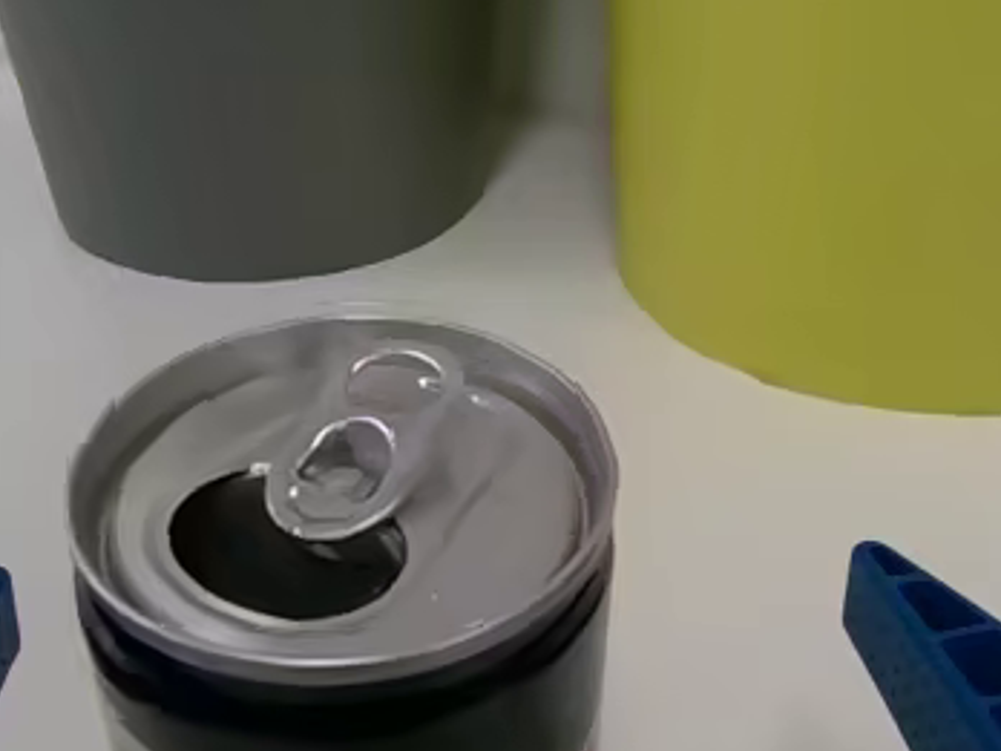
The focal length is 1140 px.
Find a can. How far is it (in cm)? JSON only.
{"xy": [352, 723], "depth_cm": 9.0}
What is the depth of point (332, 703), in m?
0.090
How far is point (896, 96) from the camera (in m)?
0.249
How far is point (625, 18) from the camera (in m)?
0.306
